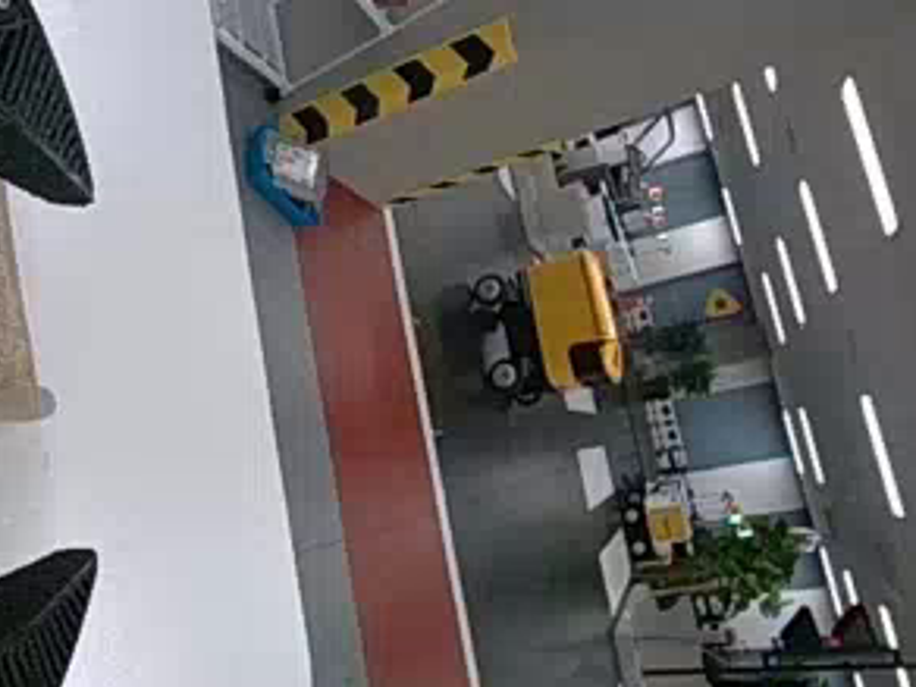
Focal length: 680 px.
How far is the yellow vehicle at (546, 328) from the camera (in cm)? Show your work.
True size ≈ 74.5 cm
Edge pixels: (531, 266), (562, 391)
Apparent size = √((562 − 531)² + (391 − 266)²) = 129 px
Distance = focal length × true size ÷ apparent size = 680 × 74.5 ÷ 129 = 392.7 cm
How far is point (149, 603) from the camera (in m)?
0.287
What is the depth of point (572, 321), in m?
3.789
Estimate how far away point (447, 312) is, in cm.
367.0
